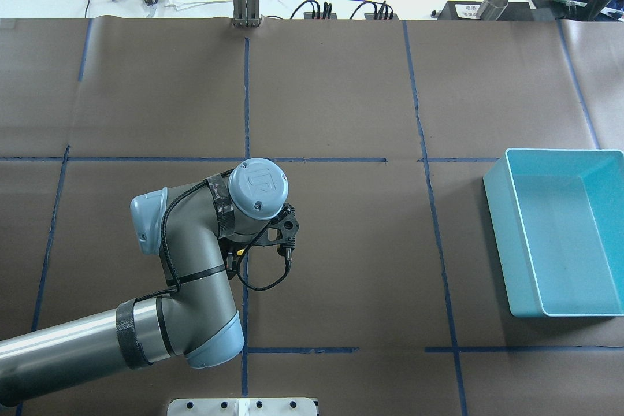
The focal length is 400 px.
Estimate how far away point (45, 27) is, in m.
1.029
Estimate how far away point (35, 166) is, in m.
0.892
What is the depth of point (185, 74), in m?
0.979
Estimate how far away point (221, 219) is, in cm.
49.7
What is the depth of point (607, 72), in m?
0.988
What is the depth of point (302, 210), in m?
0.857
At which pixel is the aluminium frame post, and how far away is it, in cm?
(240, 10), 98.6 cm
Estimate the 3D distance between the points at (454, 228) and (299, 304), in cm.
36.7
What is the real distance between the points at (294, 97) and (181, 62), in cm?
29.2
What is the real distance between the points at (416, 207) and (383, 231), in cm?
9.2
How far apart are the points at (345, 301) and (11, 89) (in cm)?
90.4
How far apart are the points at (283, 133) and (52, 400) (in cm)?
70.0
